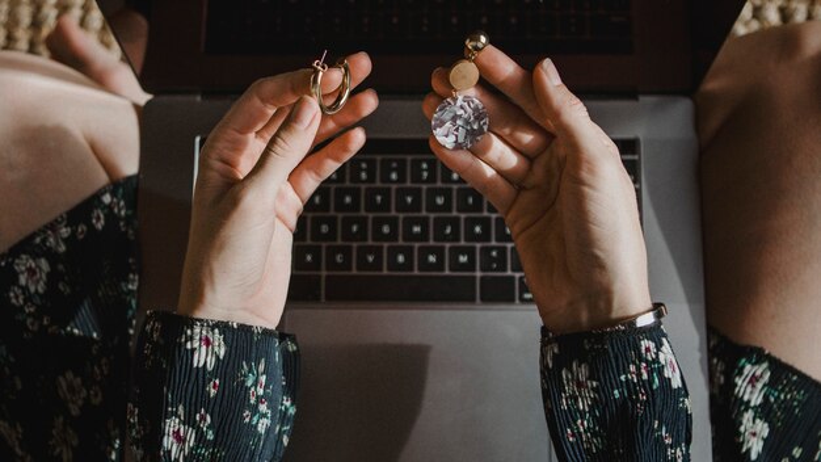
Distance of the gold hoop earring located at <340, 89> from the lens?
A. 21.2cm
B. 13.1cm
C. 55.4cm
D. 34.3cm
C. 55.4cm
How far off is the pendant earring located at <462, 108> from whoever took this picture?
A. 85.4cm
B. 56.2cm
B. 56.2cm
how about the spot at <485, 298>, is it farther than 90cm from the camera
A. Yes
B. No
B. No
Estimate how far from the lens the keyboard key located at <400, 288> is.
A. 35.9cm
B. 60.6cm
B. 60.6cm
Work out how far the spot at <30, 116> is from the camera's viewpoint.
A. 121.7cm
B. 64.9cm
B. 64.9cm
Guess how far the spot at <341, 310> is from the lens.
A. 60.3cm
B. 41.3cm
A. 60.3cm
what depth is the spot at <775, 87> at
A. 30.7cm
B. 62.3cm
B. 62.3cm
